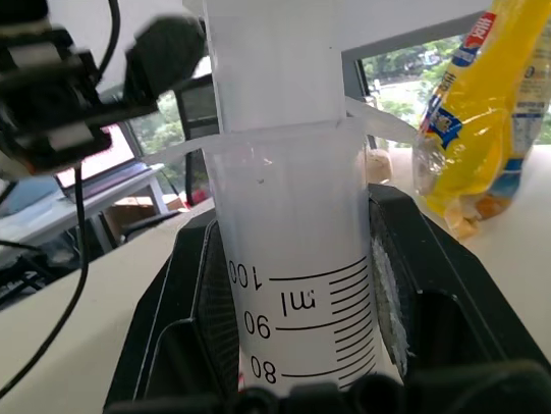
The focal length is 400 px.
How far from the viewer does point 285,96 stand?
0.08 metres

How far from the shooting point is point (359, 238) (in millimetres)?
80

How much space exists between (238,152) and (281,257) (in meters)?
0.02

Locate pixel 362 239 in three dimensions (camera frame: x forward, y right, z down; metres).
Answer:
(0.081, 0.017, 0.006)

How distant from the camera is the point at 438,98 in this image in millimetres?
331

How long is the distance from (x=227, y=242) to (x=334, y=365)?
0.109ft

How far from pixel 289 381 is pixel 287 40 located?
0.07m

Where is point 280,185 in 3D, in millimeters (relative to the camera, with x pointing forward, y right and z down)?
(75, 1, -4)

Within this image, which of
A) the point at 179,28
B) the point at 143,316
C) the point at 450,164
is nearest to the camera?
the point at 143,316

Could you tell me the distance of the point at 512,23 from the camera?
0.28 m

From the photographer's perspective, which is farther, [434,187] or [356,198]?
[434,187]

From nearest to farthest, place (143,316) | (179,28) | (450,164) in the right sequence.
(143,316) < (179,28) < (450,164)

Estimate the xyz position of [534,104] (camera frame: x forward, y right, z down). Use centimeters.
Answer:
(29.1, 18.5, -7.4)

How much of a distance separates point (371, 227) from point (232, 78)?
4.2 centimetres

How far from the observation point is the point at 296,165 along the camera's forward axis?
75mm

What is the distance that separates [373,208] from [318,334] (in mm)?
28

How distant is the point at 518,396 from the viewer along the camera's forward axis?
0.182ft

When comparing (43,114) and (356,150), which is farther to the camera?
(43,114)

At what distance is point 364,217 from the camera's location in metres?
0.08

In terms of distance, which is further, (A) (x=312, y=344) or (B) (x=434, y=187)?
(B) (x=434, y=187)

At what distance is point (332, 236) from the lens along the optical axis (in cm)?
7.7

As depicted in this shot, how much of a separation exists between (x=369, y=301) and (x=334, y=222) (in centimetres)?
2.0

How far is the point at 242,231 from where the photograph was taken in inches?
3.10
